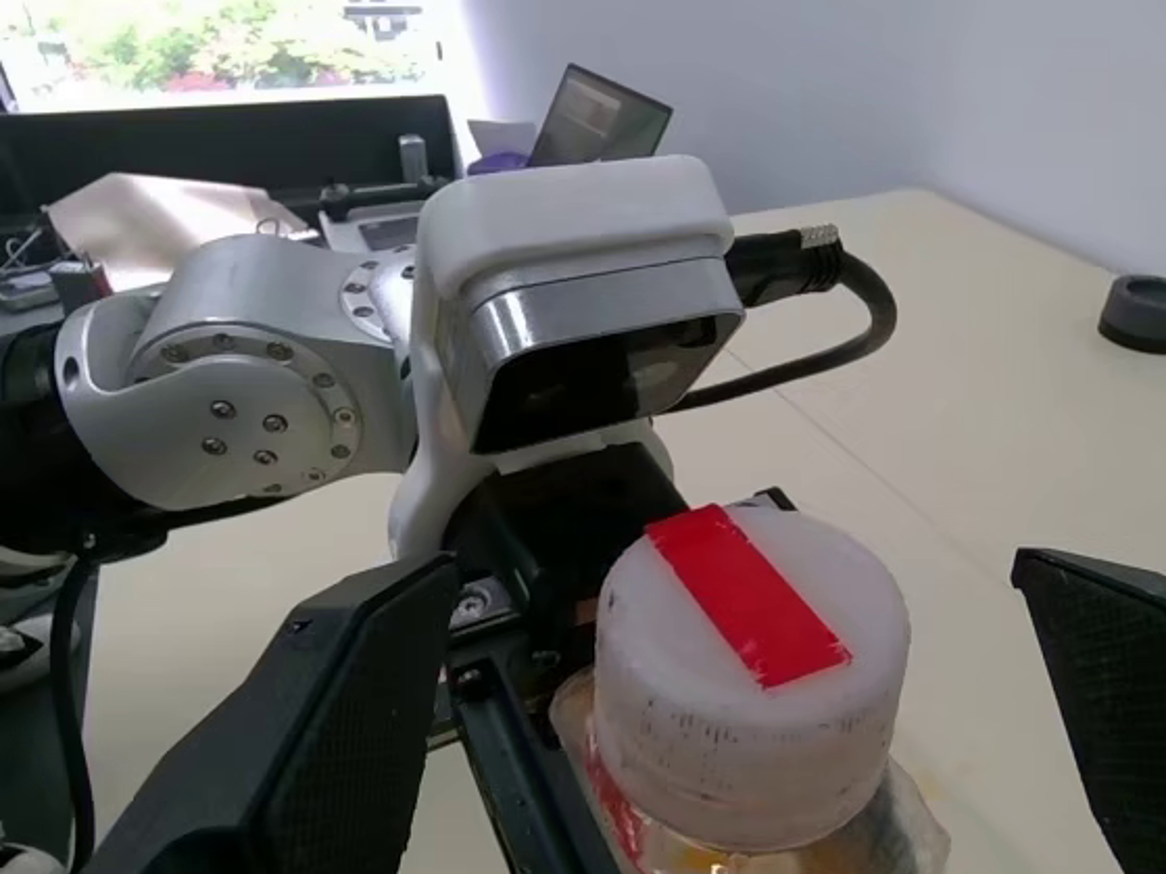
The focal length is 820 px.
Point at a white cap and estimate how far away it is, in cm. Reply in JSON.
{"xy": [747, 766], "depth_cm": 8.7}
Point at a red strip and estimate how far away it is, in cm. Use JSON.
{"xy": [754, 605], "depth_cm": 9.6}
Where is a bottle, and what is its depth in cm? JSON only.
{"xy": [724, 731], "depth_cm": 8.6}
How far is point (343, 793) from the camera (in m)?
0.067
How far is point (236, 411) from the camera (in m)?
0.200
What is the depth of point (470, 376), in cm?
12.3
